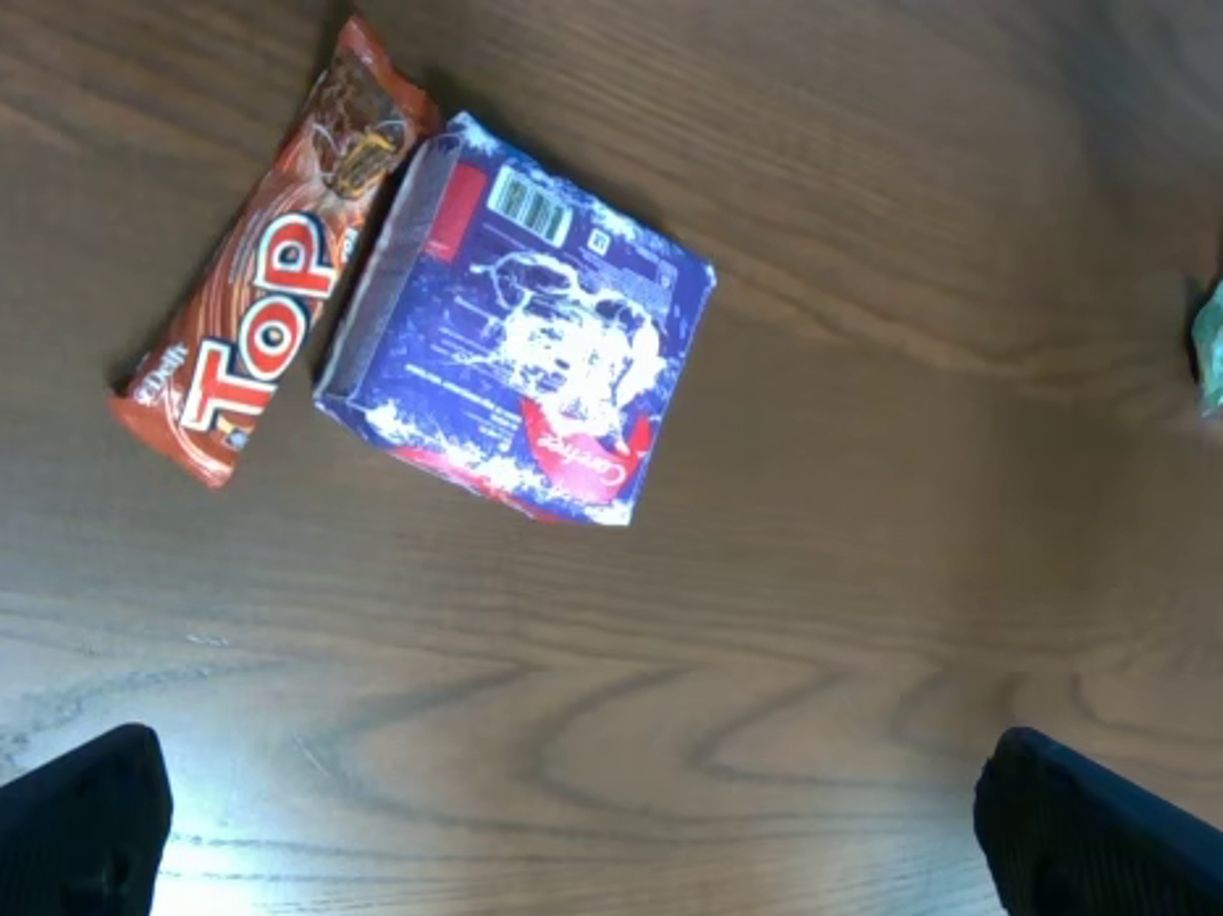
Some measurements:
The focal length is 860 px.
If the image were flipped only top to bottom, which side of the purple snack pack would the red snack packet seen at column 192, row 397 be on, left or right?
left
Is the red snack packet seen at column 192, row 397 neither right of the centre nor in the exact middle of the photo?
yes
